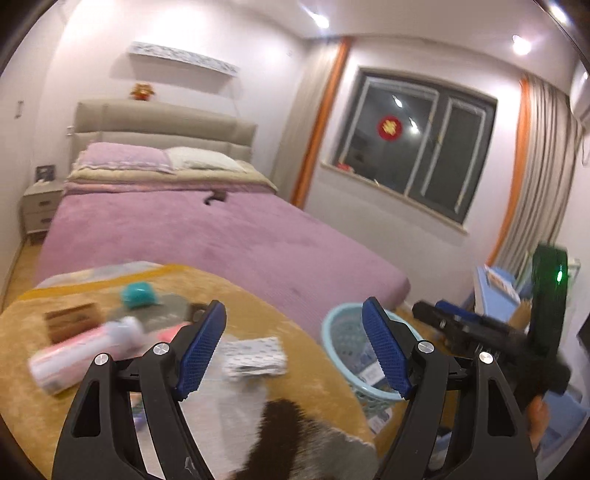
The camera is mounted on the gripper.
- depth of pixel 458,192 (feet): 5.1
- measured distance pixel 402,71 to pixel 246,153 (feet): 6.2
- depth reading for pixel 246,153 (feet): 7.6
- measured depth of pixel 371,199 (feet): 6.7
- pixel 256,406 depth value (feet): 0.7
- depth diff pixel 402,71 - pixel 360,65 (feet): -1.0
